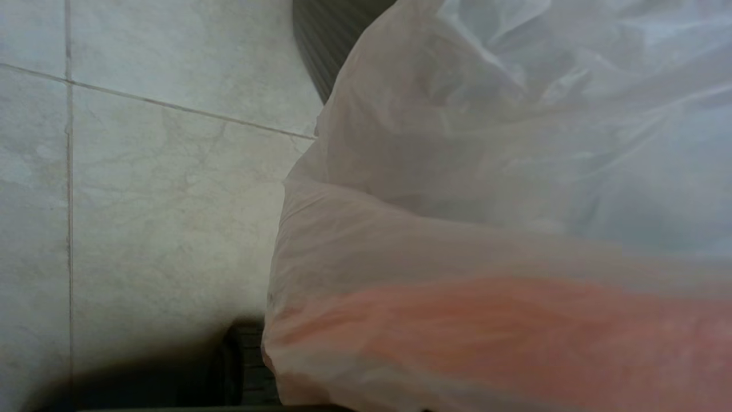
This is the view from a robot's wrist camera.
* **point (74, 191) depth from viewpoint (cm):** 33.7
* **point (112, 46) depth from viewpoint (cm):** 28.0
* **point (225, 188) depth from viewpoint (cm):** 37.7
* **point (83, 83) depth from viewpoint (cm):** 28.8
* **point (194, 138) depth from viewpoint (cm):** 33.7
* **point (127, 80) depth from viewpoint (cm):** 29.5
